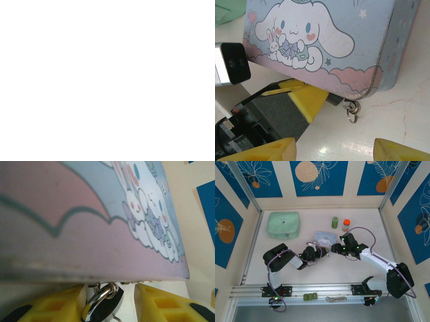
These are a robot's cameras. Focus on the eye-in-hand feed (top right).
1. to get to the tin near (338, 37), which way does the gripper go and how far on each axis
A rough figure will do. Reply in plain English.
In gripper coordinates, the offset from the fingertips to the tin near (338, 37) is 0 cm right, 5 cm up and 5 cm forward.
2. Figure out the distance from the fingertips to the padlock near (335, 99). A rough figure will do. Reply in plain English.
The gap from the gripper tips to the padlock near (335, 99) is around 10 cm.
